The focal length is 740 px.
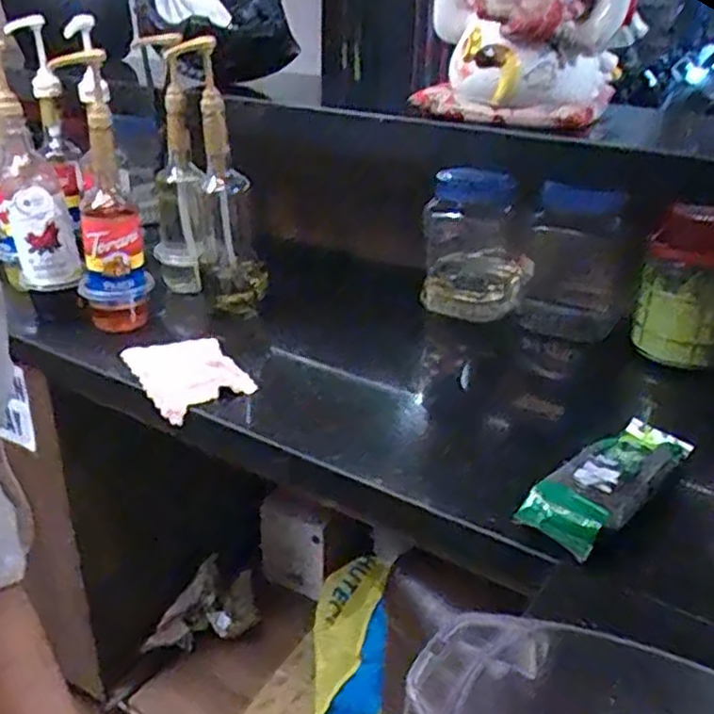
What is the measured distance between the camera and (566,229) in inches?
40.30

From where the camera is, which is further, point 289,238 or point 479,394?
point 289,238

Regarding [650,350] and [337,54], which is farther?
[337,54]

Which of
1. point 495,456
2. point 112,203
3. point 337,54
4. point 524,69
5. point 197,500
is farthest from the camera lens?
point 337,54

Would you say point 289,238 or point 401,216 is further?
point 289,238

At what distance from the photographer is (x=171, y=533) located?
59.98 inches

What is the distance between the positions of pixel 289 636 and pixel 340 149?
990 mm

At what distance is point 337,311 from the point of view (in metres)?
1.388

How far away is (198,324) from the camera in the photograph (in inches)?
48.26

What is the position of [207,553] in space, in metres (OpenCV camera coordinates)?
(-0.306, 0.402, 1.516)

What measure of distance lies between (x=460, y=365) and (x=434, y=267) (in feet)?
0.558

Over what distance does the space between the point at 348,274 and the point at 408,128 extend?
0.311 meters

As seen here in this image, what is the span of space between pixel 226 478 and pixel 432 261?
691 mm

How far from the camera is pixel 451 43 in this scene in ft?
2.781

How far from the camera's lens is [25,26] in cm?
117.9

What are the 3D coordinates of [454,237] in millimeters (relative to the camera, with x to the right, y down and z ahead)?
(146, -178, 1106)

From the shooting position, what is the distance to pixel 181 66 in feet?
3.507

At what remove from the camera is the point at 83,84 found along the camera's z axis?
112.0 centimetres

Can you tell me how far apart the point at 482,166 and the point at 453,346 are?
30.8cm

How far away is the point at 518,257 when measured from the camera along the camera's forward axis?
3.497 ft

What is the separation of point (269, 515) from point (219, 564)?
14.0 cm

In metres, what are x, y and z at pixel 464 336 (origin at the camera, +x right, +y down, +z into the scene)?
(0.171, -0.032, 1.175)

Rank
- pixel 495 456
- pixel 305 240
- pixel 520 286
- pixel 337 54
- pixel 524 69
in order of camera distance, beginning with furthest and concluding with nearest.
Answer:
1. pixel 337 54
2. pixel 305 240
3. pixel 495 456
4. pixel 520 286
5. pixel 524 69
